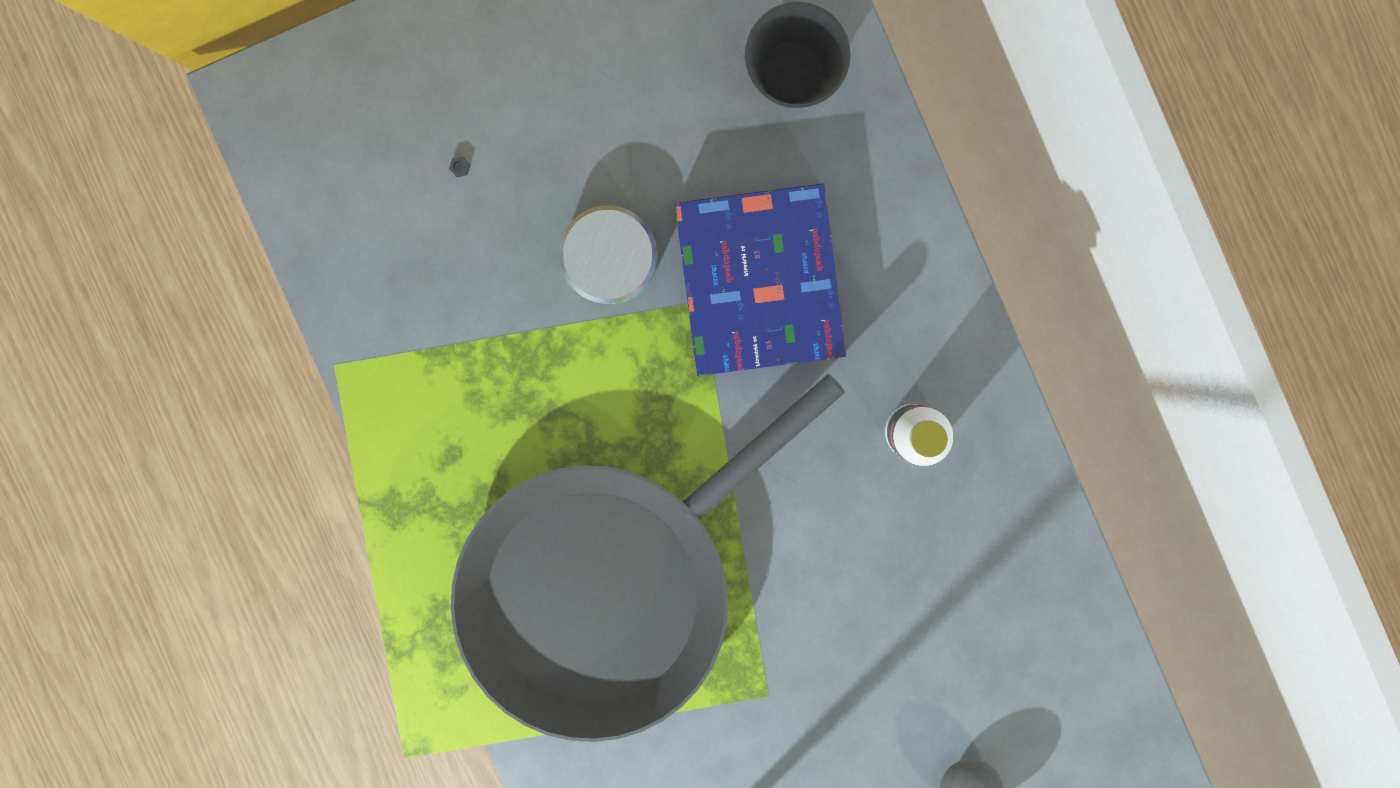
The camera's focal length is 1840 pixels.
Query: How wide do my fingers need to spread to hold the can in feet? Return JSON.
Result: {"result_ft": 0.3}
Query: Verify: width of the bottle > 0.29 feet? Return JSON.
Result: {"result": false}
